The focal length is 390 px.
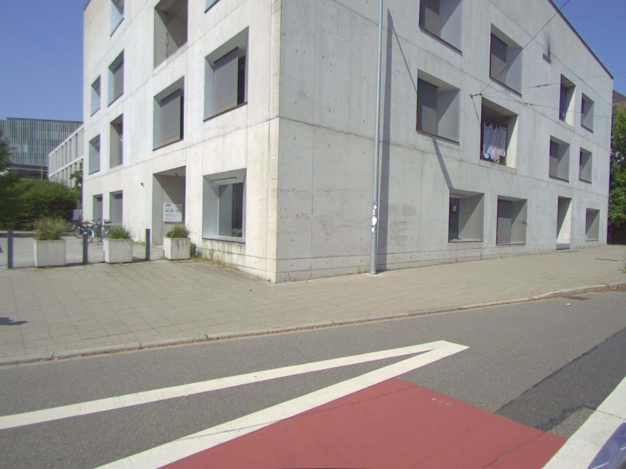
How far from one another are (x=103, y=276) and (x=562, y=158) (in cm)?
2405

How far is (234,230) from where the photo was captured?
1361 centimetres

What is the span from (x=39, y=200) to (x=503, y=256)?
1225 inches

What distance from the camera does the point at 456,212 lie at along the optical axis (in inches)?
665

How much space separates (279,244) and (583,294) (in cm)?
769

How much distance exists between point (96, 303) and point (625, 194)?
34.8 m

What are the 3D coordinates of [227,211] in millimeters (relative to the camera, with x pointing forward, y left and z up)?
(13411, 2912, 772)

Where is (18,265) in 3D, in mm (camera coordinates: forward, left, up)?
(10099, 7453, -743)

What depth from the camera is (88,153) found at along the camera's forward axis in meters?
26.0

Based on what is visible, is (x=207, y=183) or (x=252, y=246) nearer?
(x=252, y=246)

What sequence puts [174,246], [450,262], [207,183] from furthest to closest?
[450,262] → [207,183] → [174,246]

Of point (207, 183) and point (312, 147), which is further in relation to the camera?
point (207, 183)

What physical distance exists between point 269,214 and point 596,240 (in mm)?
26299

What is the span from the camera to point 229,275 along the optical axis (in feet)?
31.9

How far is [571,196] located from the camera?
22532 millimetres

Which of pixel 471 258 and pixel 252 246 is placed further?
pixel 471 258

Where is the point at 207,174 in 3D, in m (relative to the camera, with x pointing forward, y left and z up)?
(12.37, 3.31, 1.82)

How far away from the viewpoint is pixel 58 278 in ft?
27.8

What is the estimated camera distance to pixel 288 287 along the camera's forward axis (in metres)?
8.81

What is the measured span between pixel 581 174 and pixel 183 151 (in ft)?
76.4

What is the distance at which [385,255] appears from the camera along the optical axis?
11824 mm

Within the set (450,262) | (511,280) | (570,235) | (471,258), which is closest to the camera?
(511,280)

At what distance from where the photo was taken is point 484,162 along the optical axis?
51.2ft
